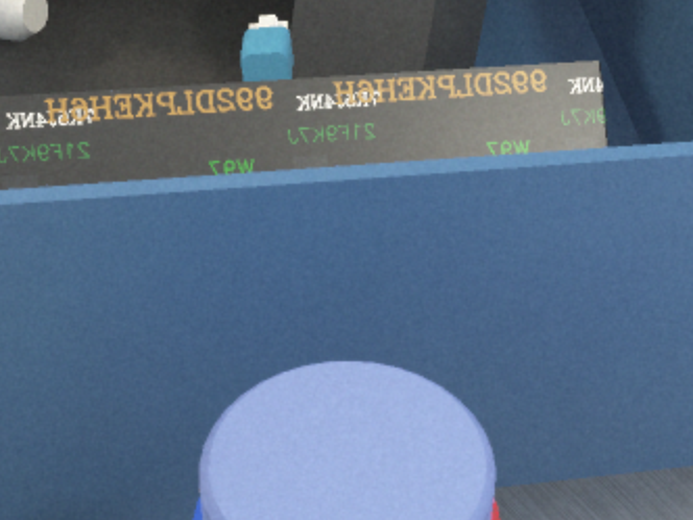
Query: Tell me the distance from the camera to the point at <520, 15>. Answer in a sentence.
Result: The camera depth at the point at <520, 15> is 61 cm.
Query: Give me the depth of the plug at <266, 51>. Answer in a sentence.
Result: The estimated depth of the plug at <266, 51> from the camera is 43 cm.
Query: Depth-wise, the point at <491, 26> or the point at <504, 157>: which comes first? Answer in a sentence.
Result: In the depth comparison of the point at <491, 26> and the point at <504, 157>, the closer one is the point at <504, 157>.
